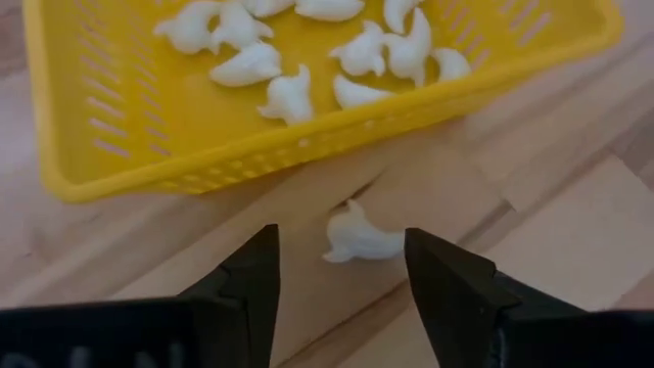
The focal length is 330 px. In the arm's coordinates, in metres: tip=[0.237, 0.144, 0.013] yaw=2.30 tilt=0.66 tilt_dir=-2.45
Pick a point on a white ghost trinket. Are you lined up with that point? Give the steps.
White ghost trinket: pixel (360, 235)
Spot straight below the gripper: (354, 251)
Error right in the image ≈ 0.003 m
Error up in the image ≈ 0.006 m
Image right, in the arm's axes = (cos(yaw), sin(yaw)) = (cos(2.30), sin(2.30)) = (-0.666, 0.746)
Image up, in the arm's axes = (-sin(yaw), cos(yaw)) = (-0.746, -0.666)
Move = error right · image right + error up · image up = 0.003 · (-0.666, 0.746) + 0.006 · (-0.746, -0.666) = (-0.006, -0.002) m
Target = tip + move = (0.237, 0.144) + (-0.006, -0.002) = (0.231, 0.142) m
Length of the move = √((-0.006)² + (-0.002)²) = 0.006 m
Lined up (within 0.02 m)? 0.006 < 0.02, so yes
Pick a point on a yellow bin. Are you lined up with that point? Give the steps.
Yellow bin: pixel (205, 165)
Spot straight below the gripper: (354, 251)
Error right in the image ≈ -0.040 m
Error up in the image ≈ 0.014 m
Image right, in the arm's axes = (cos(yaw), sin(yaw)) = (cos(2.30), sin(2.30)) = (-0.666, 0.746)
Image up, in the arm's axes = (-sin(yaw), cos(yaw)) = (-0.746, -0.666)
Move = error right · image right + error up · image up = -0.040 · (-0.666, 0.746) + 0.014 · (-0.746, -0.666) = (0.016, -0.039) m
Target = tip + move = (0.237, 0.144) + (0.016, -0.039) = (0.253, 0.105) m
Length of the move = √(0.016² + (-0.039)²) = 0.042 m
Lined up (within 0.02 m)? 0.042 ≥ 0.02, so no
